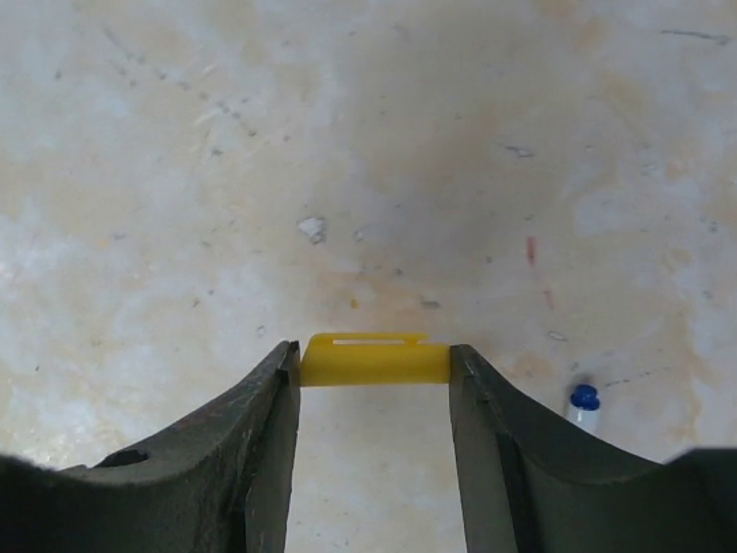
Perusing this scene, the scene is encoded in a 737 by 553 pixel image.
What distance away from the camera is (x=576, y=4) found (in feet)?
0.46

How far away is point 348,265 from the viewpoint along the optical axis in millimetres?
168

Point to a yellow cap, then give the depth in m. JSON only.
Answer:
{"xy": [376, 358], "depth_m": 0.148}

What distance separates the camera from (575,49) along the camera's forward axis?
144 mm

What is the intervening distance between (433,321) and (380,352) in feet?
0.10

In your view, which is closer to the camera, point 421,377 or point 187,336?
point 421,377

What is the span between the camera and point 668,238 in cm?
15.9

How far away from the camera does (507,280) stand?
0.17 meters

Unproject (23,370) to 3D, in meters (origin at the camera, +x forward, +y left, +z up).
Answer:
(0.186, 0.117, -0.032)

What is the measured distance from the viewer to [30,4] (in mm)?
148

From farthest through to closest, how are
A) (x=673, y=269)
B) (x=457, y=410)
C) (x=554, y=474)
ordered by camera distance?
1. (x=673, y=269)
2. (x=457, y=410)
3. (x=554, y=474)

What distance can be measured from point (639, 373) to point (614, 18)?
0.11 metres

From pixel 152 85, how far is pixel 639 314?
163mm

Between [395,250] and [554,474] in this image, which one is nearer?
[554,474]

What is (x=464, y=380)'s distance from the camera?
127 millimetres

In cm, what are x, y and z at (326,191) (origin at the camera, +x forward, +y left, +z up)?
(16.1, 1.2, 2.5)

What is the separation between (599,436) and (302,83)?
119mm

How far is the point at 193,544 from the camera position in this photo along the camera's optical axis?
0.218 feet
